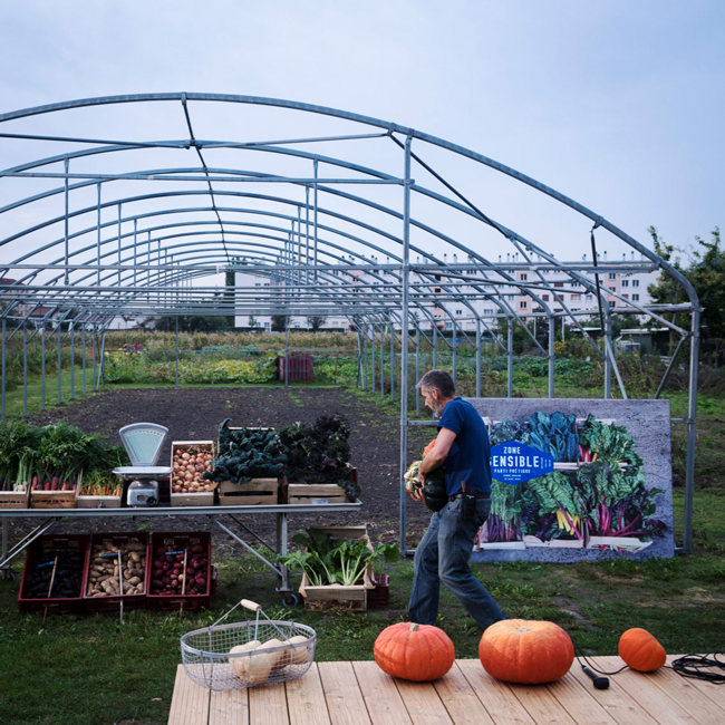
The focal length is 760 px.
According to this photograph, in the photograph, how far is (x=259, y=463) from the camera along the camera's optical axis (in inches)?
239

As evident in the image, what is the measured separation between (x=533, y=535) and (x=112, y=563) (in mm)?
3817

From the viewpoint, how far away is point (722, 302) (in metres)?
22.8

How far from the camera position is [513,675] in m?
2.70

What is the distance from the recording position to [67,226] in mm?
9047

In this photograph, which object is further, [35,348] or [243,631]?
[35,348]

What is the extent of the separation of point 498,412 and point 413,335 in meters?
30.9

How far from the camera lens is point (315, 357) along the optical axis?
33.6 m

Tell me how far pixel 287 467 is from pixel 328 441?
1.58 feet

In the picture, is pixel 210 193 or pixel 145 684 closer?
pixel 145 684

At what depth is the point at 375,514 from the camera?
9.12 m

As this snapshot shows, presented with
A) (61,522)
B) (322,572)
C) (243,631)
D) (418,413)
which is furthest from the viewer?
(418,413)

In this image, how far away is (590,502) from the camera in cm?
722

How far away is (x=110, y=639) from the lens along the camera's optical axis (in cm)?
528

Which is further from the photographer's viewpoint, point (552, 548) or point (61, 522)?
point (61, 522)

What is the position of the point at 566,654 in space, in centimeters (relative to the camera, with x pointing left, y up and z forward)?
(-74, -106, 275)

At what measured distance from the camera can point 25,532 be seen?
26.8 feet

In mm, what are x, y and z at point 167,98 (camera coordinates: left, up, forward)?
(1780, 2412, 6906)

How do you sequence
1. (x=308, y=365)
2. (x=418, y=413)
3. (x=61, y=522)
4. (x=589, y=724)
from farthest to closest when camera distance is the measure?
(x=308, y=365)
(x=418, y=413)
(x=61, y=522)
(x=589, y=724)

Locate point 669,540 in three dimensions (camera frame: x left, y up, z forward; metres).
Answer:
(-2.98, -1.72, 7.32)

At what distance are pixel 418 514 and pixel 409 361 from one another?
16.9m

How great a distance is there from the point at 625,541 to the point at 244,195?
306 inches

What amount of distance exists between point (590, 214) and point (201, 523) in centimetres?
535
